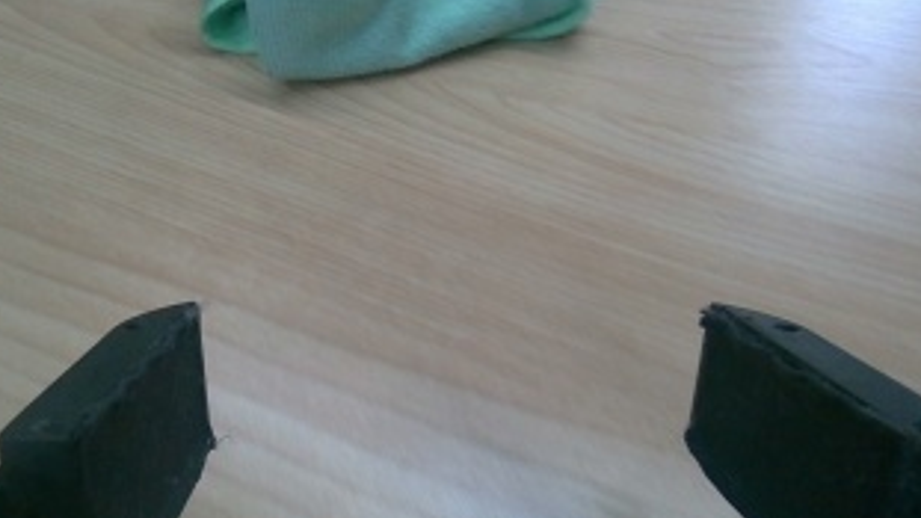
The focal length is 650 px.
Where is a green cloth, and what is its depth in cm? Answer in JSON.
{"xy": [345, 13], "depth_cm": 20.0}
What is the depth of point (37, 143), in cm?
22.2
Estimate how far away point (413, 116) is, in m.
0.20
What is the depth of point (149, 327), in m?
0.09
